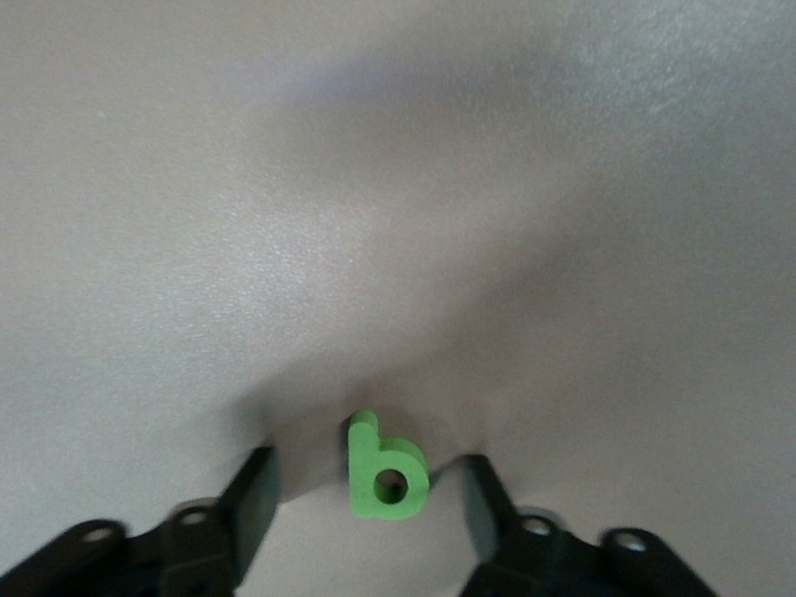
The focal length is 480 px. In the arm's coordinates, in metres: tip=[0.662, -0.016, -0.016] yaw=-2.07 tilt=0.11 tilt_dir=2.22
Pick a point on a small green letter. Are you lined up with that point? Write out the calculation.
Small green letter: pixel (396, 457)
Spot straight below the gripper: (371, 486)
Gap right in the image ≈ 0.010 m
Gap up in the image ≈ 0.020 m
Image right, in the arm's axes = (cos(yaw), sin(yaw)) = (cos(-2.07), sin(-2.07)) = (-0.479, -0.878)
Image up, in the arm's axes = (-sin(yaw), cos(yaw)) = (0.878, -0.479)
Move = gap right × image right + gap up × image up = 0.010 × (-0.479, -0.878) + 0.020 × (0.878, -0.479) = (0.013, -0.018) m
New position = tip + move = (0.662, -0.016) + (0.013, -0.018) = (0.675, -0.034) m
Length of the move = √(0.013² + (-0.018)²) = 0.022 m
Lined up (within 0.02 m)? 0.022 ≥ 0.02, so no
